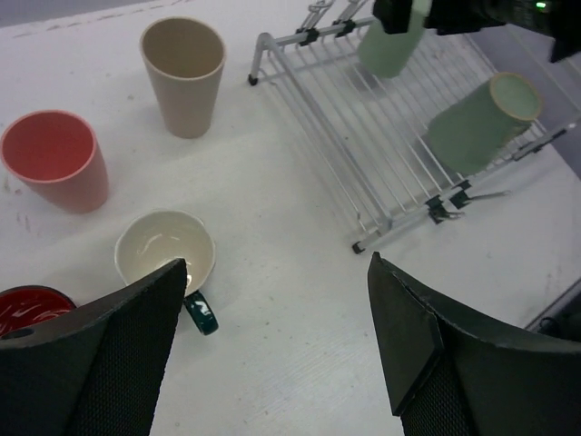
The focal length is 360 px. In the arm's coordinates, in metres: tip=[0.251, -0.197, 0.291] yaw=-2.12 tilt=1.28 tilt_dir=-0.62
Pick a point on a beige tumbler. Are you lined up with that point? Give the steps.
Beige tumbler: at (182, 49)
Going straight down, the gripper lands at: (230, 343)
Gap right in the picture ≈ -0.085 m
Gap up in the picture ≈ 0.311 m
Picture right, in the arm's axes = (cos(yaw), sin(yaw)) = (cos(-2.12), sin(-2.12)) = (-0.522, -0.853)
Picture up, in the arm's axes = (-sin(yaw), cos(yaw)) = (0.853, -0.522)
Move = gap right · picture right + gap up · picture up = -0.085 · (-0.522, -0.853) + 0.311 · (0.853, -0.522) = (0.310, -0.090) m
New position = tip + move = (0.251, -0.197) + (0.310, -0.090) = (0.561, -0.287) m
Distance to move = √(0.310² + (-0.090)²) = 0.323 m
Lined up (within 0.02 m)? 0.323 ≥ 0.02, so no
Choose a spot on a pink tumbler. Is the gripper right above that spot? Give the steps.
Pink tumbler: at (49, 147)
Going straight down, the gripper lands at: (230, 343)
Gap right in the picture ≈ -0.201 m
Gap up in the picture ≈ 0.177 m
Picture right, in the arm's axes = (cos(yaw), sin(yaw)) = (cos(-2.12), sin(-2.12)) = (-0.522, -0.853)
Picture up, in the arm's axes = (-sin(yaw), cos(yaw)) = (0.853, -0.522)
Move = gap right · picture right + gap up · picture up = -0.201 · (-0.522, -0.853) + 0.177 · (0.853, -0.522) = (0.256, 0.079) m
New position = tip + move = (0.251, -0.197) + (0.256, 0.079) = (0.507, -0.118) m
Distance to move = √(0.256² + 0.079²) = 0.268 m
Lined up (within 0.02 m)? 0.268 ≥ 0.02, so no
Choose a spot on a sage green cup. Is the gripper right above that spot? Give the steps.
Sage green cup: at (468, 133)
Going straight down, the gripper lands at: (230, 343)
Gap right in the picture ≈ 0.283 m
Gap up in the picture ≈ 0.255 m
Picture right, in the arm's axes = (cos(yaw), sin(yaw)) = (cos(-2.12), sin(-2.12)) = (-0.522, -0.853)
Picture up, in the arm's axes = (-sin(yaw), cos(yaw)) = (0.853, -0.522)
Move = gap right · picture right + gap up · picture up = 0.283 · (-0.522, -0.853) + 0.255 · (0.853, -0.522) = (0.070, -0.375) m
New position = tip + move = (0.251, -0.197) + (0.070, -0.375) = (0.321, -0.572) m
Distance to move = √(0.070² + (-0.375)²) = 0.381 m
Lined up (within 0.02 m)? 0.381 ≥ 0.02, so no
